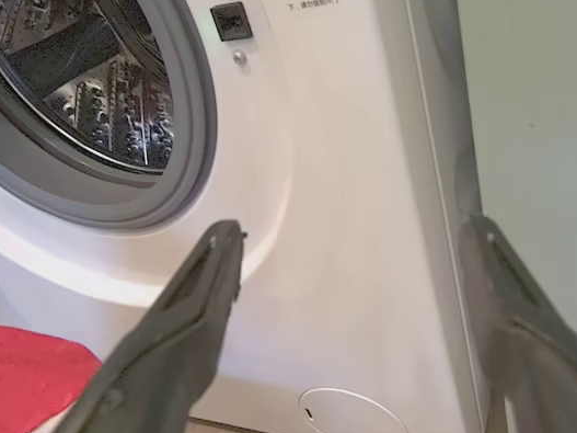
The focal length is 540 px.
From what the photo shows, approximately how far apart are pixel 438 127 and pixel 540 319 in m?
0.248

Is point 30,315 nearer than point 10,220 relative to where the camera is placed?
No

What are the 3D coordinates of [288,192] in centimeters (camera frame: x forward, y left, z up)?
(37.8, 0.0, 1.7)

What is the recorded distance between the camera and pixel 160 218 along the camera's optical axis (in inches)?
19.30

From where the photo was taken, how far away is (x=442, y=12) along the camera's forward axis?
264mm

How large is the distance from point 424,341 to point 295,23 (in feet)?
0.873

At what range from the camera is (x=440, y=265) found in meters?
0.372

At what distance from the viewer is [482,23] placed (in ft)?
0.822

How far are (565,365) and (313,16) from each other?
246mm

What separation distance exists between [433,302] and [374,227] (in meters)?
0.075

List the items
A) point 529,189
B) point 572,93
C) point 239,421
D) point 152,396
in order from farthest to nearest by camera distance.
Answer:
1. point 239,421
2. point 529,189
3. point 572,93
4. point 152,396

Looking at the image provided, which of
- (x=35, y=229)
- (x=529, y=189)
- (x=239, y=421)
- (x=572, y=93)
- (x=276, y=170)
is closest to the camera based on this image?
(x=572, y=93)

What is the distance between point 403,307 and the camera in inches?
16.00

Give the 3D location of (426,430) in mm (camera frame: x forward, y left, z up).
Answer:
(508, -128, -195)

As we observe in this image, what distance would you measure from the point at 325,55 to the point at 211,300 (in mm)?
230

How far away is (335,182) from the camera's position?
0.351m

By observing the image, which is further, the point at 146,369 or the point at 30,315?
the point at 30,315

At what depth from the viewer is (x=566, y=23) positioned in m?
0.235

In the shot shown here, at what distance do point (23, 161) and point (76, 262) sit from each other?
116 millimetres

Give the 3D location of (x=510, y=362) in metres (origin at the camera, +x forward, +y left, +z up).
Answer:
(0.077, -0.032, -0.021)

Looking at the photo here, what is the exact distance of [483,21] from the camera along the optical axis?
0.819ft

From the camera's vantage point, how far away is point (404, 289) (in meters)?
0.392
